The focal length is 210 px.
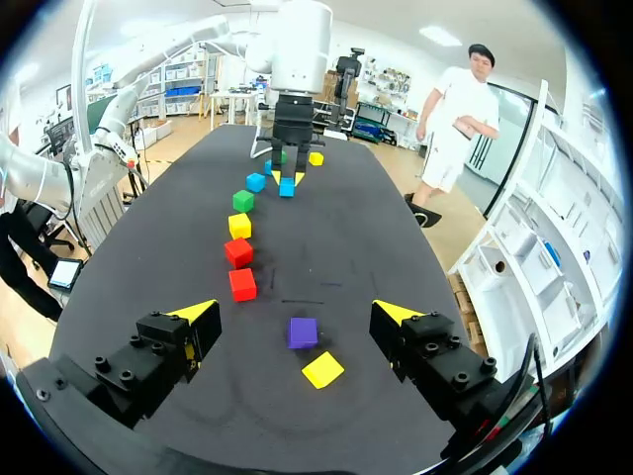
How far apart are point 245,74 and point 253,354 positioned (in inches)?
190.47

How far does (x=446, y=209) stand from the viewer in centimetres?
237.3

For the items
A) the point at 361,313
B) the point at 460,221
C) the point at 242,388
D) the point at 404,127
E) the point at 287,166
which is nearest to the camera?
the point at 242,388

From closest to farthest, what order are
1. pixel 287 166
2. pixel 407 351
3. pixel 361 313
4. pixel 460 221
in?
1. pixel 407 351
2. pixel 361 313
3. pixel 287 166
4. pixel 460 221

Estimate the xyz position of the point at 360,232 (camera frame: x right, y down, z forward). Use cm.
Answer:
(11.6, 0.4, 40.9)

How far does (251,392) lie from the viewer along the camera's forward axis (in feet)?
0.566

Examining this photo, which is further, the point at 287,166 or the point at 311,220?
the point at 287,166

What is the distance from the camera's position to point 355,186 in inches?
21.72

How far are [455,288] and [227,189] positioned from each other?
1715 mm

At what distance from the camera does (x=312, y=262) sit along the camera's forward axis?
1.086ft

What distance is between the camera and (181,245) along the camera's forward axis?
0.303 meters

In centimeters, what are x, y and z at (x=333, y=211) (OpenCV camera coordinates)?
(6.7, -4.1, 44.7)

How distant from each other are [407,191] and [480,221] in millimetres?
1448

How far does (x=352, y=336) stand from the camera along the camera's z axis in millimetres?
245

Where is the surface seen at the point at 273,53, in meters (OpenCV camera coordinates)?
(-0.049, -0.297, 0.256)

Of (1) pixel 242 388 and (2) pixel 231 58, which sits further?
(2) pixel 231 58

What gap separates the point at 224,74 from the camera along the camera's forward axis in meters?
3.374

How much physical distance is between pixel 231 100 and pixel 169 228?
9.655 feet

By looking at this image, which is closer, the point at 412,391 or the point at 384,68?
the point at 412,391

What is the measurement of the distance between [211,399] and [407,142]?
17.582 feet

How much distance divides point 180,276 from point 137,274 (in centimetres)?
7.7

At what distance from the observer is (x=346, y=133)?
3.679m

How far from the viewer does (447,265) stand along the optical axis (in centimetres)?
155.0
